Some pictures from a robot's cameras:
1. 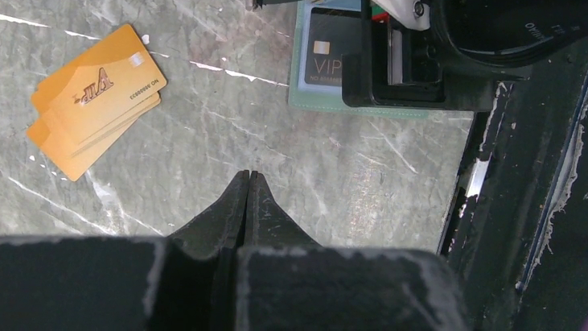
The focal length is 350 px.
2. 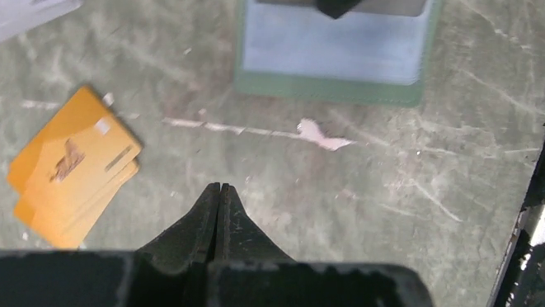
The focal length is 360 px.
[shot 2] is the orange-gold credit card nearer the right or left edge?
left
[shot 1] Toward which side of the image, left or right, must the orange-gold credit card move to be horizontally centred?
right
